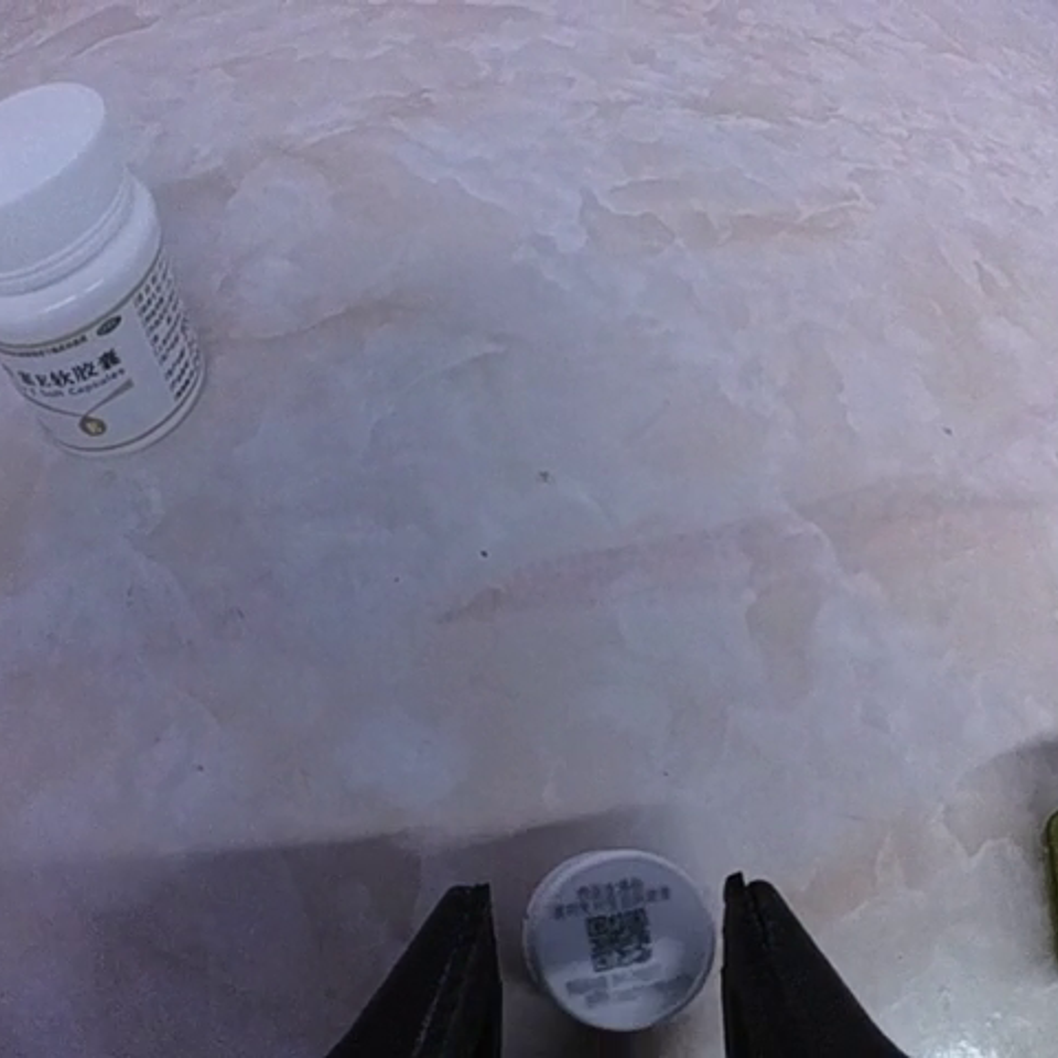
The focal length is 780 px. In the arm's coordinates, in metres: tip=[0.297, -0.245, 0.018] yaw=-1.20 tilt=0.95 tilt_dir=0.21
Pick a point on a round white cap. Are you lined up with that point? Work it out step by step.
Round white cap: at (620, 933)
Going straight down, the gripper lands at: (609, 915)
Error right in the picture ≈ 0.001 m
Error up in the picture ≈ -0.003 m
Picture right, in the arm's axes = (cos(yaw), sin(yaw)) = (cos(-1.20), sin(-1.20)) = (0.362, -0.932)
Picture up, in the arm's axes = (-sin(yaw), cos(yaw)) = (0.932, 0.362)
Move = error right × picture right + error up × picture up = 0.001 × (0.362, -0.932) + (-0.003) × (0.932, 0.362) = (-0.002, -0.002) m
Target = tip + move = (0.297, -0.245) + (-0.002, -0.002) = (0.295, -0.247) m
Distance to move = √((-0.002)² + (-0.002)²) = 0.003 m
Lined up (within 0.02 m)? 0.003 < 0.02, so yes
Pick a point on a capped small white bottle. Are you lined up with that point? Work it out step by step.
Capped small white bottle: at (58, 265)
Going straight down, the gripper lands at: (609, 915)
Error right in the picture ≈ -0.081 m
Error up in the picture ≈ 0.072 m
Picture right, in the arm's axes = (cos(yaw), sin(yaw)) = (cos(-1.20), sin(-1.20)) = (0.362, -0.932)
Picture up, in the arm's axes = (-sin(yaw), cos(yaw)) = (0.932, 0.362)
Move = error right × picture right + error up × picture up = -0.081 × (0.362, -0.932) + 0.072 × (0.932, 0.362) = (0.038, 0.102) m
Target = tip + move = (0.297, -0.245) + (0.038, 0.102) = (0.335, -0.143) m
Distance to move = √(0.038² + 0.102²) = 0.109 m
Lined up (within 0.02 m)? 0.109 ≥ 0.02, so no
